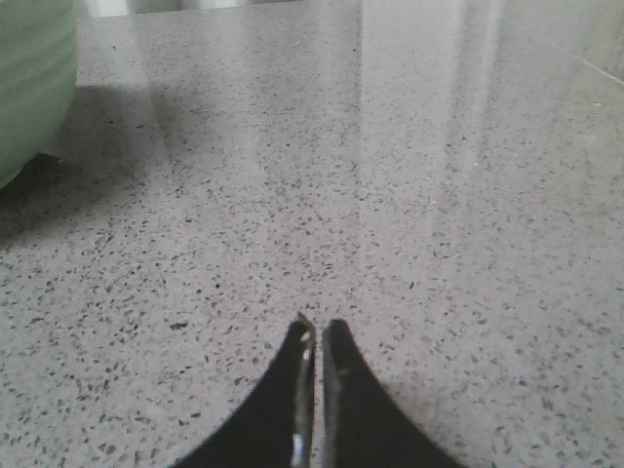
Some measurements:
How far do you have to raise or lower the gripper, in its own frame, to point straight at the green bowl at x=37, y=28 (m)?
Move 0.077 m up.
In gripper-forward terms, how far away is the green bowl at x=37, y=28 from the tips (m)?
Close to 0.124 m.
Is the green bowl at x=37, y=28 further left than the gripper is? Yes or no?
yes
